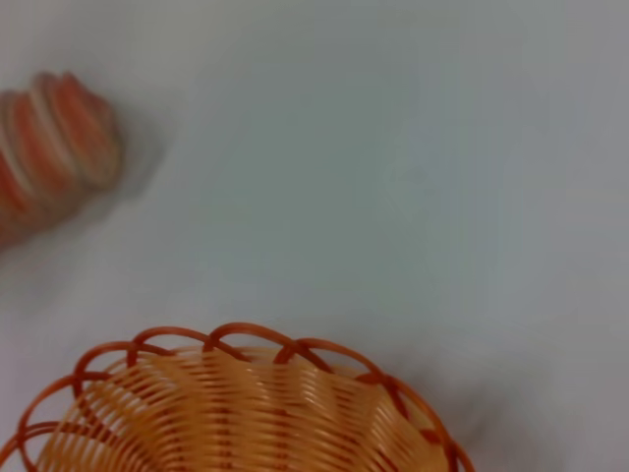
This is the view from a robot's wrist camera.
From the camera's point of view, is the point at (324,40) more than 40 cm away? no
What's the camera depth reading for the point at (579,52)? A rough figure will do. 23 cm
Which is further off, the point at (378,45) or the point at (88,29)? the point at (88,29)
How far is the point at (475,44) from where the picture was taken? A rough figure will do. 24 cm
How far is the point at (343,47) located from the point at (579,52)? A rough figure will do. 9 cm
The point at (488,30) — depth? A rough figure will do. 24 cm
